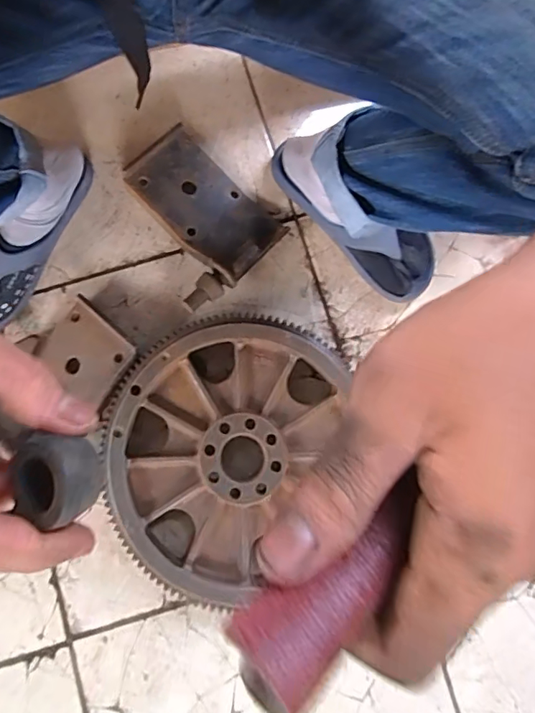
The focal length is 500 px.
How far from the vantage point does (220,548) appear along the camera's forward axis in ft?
1.99

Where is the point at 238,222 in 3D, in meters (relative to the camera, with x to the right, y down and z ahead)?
(-0.039, -0.181, 0.624)

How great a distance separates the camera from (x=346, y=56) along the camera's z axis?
12.93 inches

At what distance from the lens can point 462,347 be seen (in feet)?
0.48

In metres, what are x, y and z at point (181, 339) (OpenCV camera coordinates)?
(-0.105, -0.029, 0.595)

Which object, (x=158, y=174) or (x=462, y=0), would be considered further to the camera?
(x=158, y=174)

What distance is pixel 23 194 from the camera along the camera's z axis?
0.45 m

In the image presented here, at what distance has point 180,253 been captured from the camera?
0.63 meters

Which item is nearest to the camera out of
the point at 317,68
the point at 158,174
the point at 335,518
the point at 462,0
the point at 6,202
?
the point at 335,518

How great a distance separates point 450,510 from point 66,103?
68.8 centimetres

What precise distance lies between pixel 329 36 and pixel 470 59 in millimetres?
110

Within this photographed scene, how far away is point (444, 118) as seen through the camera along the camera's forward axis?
0.30 meters

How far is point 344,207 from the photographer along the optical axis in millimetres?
488

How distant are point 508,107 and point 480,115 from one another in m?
0.02

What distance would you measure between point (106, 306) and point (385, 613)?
0.55 m

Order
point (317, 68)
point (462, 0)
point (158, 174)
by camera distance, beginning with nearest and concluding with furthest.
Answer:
point (462, 0)
point (317, 68)
point (158, 174)

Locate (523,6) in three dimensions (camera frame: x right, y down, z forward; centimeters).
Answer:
(13.1, -18.1, 24.0)

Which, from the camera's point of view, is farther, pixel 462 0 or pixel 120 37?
pixel 120 37

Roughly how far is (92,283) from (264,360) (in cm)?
24.2

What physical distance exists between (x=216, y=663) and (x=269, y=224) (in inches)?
20.48

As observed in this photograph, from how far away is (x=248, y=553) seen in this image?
0.61 meters

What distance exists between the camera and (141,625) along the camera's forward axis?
0.64m
